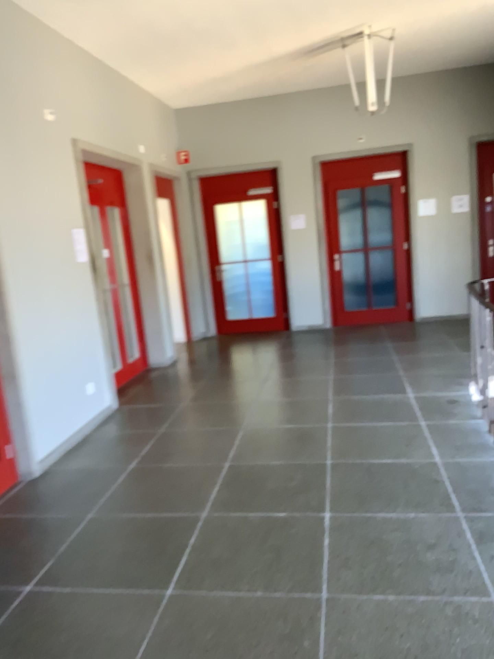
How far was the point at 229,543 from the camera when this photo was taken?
9.11 ft

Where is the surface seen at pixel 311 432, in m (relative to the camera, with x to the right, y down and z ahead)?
(0.49, 0.82, 4.15)

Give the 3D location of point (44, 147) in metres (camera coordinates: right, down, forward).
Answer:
(-1.59, -1.38, 4.36)

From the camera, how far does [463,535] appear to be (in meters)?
2.68

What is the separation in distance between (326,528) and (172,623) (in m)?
0.94

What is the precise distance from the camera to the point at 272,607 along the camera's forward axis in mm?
2289

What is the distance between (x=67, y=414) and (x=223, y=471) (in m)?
1.51

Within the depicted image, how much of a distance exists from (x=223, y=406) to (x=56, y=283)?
178 centimetres

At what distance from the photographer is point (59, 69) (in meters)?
4.78

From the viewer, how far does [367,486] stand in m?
3.23

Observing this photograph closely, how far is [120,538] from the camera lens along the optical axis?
2924 millimetres

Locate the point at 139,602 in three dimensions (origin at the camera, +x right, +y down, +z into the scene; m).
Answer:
(-0.46, 1.21, 2.40)

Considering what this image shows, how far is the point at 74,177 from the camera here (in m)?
4.92

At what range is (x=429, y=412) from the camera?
4.32m

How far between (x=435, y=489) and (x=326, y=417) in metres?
1.38

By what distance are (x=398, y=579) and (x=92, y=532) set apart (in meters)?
1.61

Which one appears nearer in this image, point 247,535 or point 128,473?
point 247,535

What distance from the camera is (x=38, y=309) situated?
4.14 metres

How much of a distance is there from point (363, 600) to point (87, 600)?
47.0 inches
